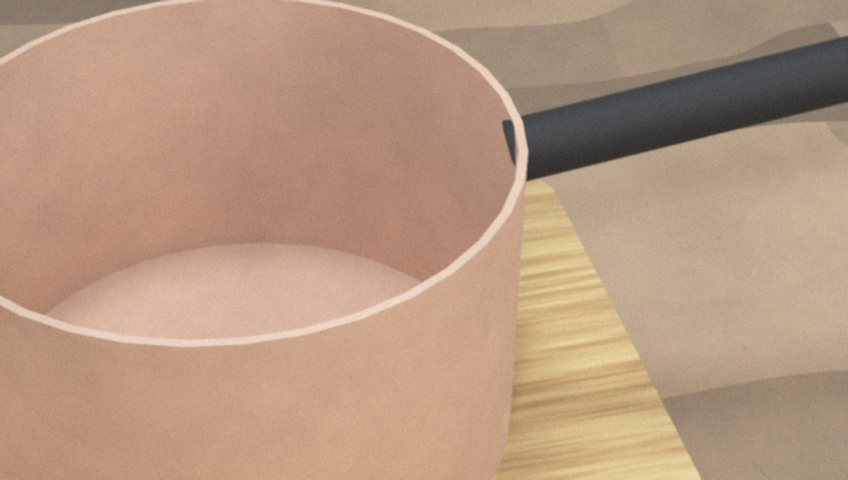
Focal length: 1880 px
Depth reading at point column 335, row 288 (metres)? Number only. 0.736
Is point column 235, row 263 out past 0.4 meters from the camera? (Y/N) Y
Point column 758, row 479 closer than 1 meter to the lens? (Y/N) Y
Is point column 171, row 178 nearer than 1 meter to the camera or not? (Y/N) Y
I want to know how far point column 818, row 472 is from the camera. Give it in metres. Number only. 0.660
